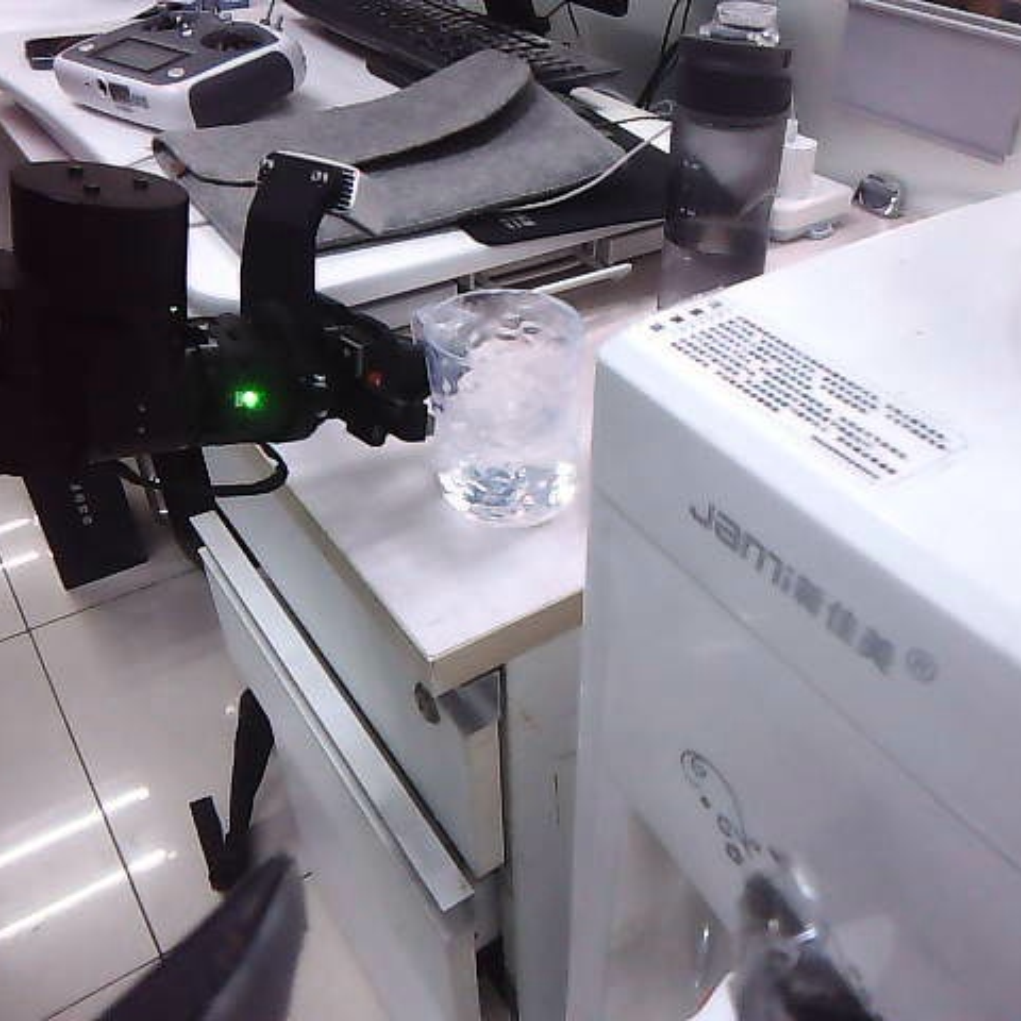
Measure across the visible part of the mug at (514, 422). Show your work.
True size ~ 11.9 cm
Opposite edges: (495, 290), (529, 526)
Size in pixels = sqrt((529 - 495)**2 + (526 - 290)**2) = 238 px
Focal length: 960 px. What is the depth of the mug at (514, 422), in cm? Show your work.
Distance from the camera = focal length * true size / size in pixels = 960 * 11.9 / 238 = 48.0 cm
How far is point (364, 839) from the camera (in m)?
0.636
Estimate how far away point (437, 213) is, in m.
0.643
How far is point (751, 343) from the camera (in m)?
0.234
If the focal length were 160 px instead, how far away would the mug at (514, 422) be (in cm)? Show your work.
Distance from the camera = focal length * true size / size in pixels = 160 * 11.9 / 238 = 8.0 cm
